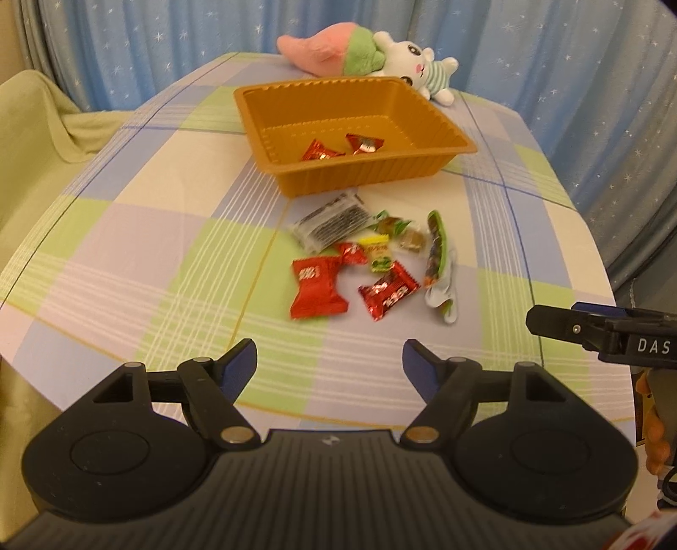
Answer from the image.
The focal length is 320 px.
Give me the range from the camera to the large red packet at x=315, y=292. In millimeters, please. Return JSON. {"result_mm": 256}
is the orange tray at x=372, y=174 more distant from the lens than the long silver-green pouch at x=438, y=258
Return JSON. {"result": true}
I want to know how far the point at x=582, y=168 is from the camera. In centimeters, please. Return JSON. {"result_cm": 71}
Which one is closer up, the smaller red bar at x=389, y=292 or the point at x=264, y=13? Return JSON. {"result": "smaller red bar at x=389, y=292"}
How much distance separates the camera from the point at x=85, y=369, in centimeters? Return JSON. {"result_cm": 21}
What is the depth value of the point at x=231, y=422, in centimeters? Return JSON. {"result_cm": 6}
